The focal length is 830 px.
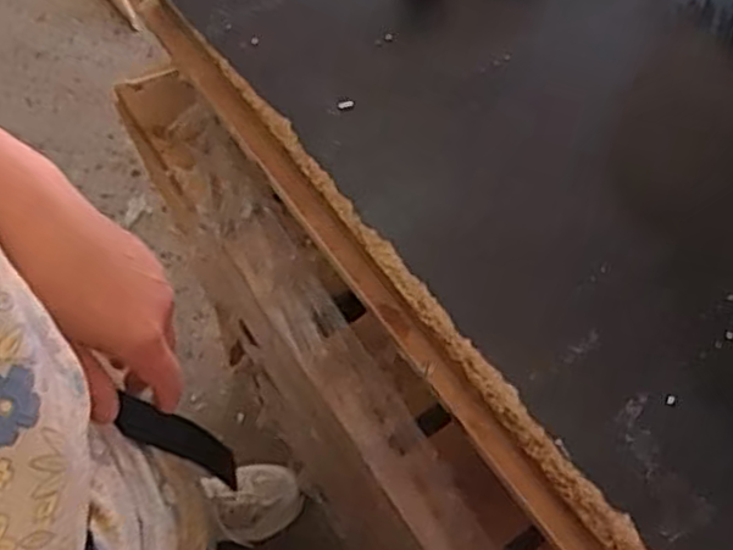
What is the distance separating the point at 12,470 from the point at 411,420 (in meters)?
0.358

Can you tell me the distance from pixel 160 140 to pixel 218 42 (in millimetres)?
155

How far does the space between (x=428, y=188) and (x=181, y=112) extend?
295mm

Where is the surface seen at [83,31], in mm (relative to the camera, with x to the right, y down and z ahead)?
(-575, -504, 1741)

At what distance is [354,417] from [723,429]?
27.2 cm

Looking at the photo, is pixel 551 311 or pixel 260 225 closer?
pixel 551 311

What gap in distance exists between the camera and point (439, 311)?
539 millimetres

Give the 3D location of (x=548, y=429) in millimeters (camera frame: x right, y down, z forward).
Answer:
(110, 92, 495)

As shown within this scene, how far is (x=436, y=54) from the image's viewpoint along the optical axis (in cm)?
65.0

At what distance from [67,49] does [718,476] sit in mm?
1614

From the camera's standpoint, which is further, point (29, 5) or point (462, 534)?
point (29, 5)

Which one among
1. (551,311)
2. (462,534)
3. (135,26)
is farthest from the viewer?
(135,26)

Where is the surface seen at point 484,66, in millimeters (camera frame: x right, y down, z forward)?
(94, -165, 642)

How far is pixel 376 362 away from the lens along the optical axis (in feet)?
2.160

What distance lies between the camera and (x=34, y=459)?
329 mm

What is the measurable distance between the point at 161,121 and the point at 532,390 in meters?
0.457

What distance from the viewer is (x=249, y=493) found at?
122.3cm

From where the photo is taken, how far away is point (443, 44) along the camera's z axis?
651 mm

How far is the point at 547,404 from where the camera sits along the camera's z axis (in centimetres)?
51.3

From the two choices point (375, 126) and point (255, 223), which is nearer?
point (375, 126)

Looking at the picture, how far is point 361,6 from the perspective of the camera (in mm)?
672

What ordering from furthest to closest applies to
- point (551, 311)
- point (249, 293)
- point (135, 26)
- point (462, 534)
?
point (135, 26), point (249, 293), point (462, 534), point (551, 311)

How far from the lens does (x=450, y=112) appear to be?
629mm
